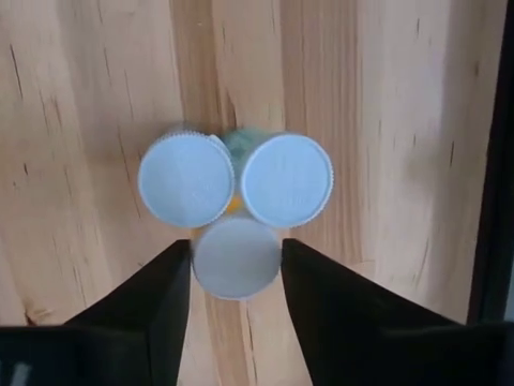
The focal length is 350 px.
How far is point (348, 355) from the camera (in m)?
0.065
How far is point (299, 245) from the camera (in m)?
0.099
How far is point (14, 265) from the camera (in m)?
0.165
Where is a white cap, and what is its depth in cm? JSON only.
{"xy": [185, 178], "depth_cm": 9.4}
